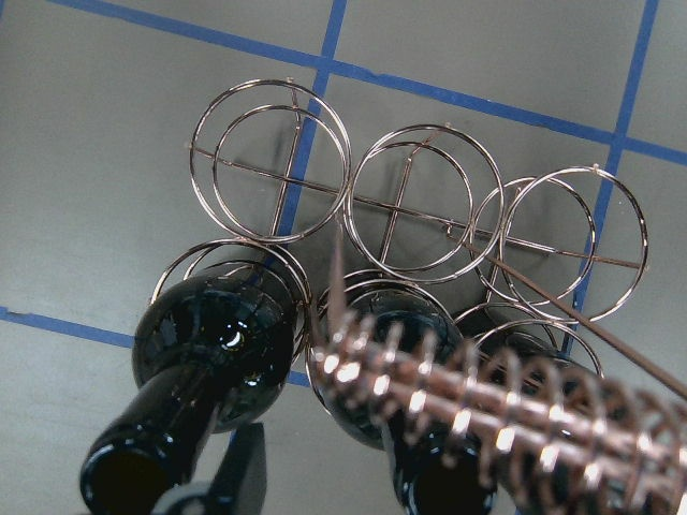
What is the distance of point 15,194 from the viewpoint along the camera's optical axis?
371 mm

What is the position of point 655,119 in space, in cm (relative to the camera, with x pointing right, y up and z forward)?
(24.3, 10.8, 39.0)

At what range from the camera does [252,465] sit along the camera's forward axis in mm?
130

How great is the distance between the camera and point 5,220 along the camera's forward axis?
0.37 metres

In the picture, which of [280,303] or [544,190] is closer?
[280,303]

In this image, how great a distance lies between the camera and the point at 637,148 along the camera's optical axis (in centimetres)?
39.1

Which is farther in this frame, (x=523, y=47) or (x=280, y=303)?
(x=523, y=47)

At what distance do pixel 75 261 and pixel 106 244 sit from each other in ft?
0.09

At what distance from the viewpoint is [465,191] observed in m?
0.39

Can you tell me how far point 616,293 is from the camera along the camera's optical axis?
396 mm

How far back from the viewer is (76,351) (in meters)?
0.38

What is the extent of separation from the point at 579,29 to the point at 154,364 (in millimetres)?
383

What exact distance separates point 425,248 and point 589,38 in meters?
0.21

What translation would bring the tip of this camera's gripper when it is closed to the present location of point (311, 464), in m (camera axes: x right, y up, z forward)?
(-0.039, -0.106, 0.234)

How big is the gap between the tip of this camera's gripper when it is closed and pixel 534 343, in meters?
0.18

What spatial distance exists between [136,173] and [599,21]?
1.219 feet

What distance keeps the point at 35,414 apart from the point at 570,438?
1.283ft

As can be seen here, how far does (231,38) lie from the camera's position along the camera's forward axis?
1.217 feet

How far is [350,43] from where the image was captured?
0.38 metres

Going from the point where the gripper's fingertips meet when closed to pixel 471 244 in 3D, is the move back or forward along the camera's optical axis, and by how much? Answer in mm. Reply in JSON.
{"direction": "forward", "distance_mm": 182}

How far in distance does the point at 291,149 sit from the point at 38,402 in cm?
27.5

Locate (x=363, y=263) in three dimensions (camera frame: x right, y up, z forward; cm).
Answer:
(1.4, -0.5, 38.5)

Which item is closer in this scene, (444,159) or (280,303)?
(280,303)

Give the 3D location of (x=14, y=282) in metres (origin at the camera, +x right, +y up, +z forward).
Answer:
(-0.250, -0.019, 0.375)

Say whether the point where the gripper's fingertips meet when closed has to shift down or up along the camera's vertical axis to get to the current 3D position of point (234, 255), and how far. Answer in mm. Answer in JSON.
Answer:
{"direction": "up", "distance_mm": 59}
